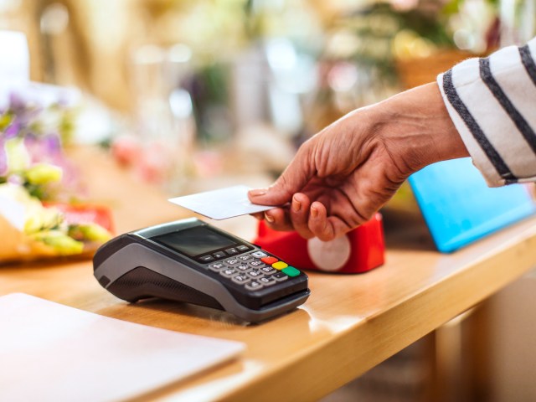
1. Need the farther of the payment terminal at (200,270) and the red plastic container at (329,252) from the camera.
The red plastic container.
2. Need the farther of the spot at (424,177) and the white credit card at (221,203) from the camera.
The spot at (424,177).
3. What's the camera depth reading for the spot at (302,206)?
Approx. 73 cm.
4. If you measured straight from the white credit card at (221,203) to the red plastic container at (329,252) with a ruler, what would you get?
Approx. 11 cm.
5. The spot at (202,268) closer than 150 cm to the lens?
Yes.
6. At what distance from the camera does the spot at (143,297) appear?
Approx. 68 cm.
